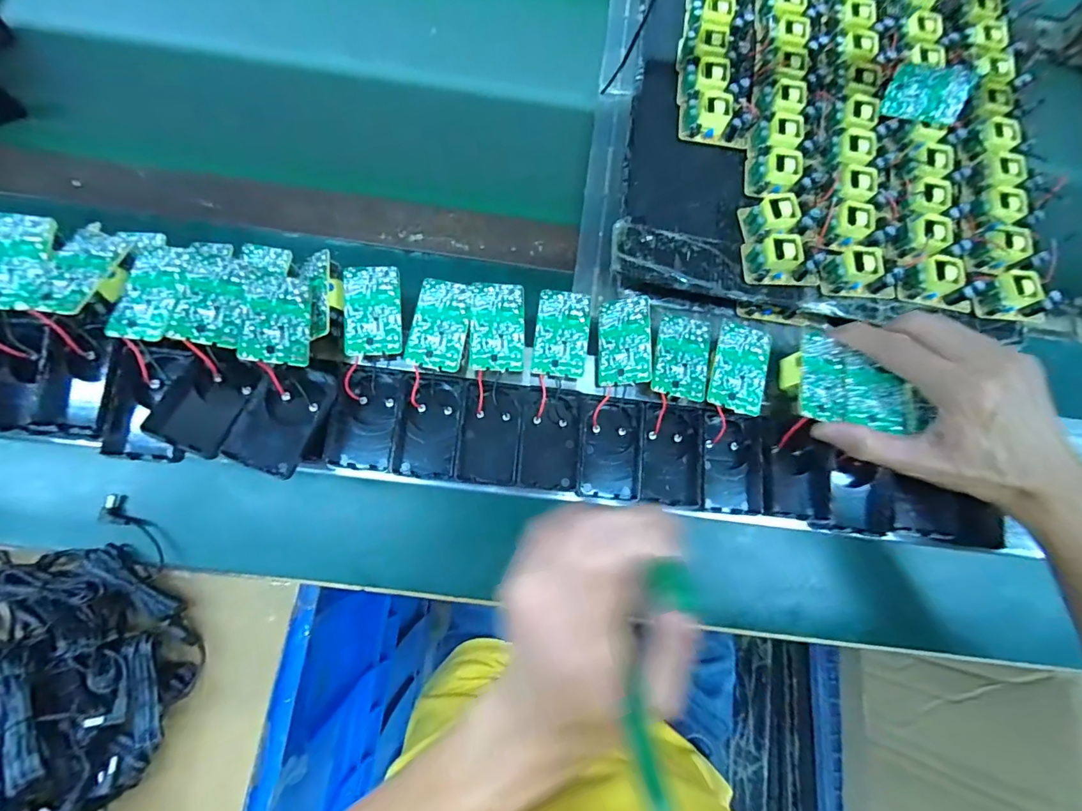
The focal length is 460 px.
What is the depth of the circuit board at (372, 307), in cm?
31.8
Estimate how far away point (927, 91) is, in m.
0.392
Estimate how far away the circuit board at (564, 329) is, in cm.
32.5
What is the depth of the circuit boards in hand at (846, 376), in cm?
32.1
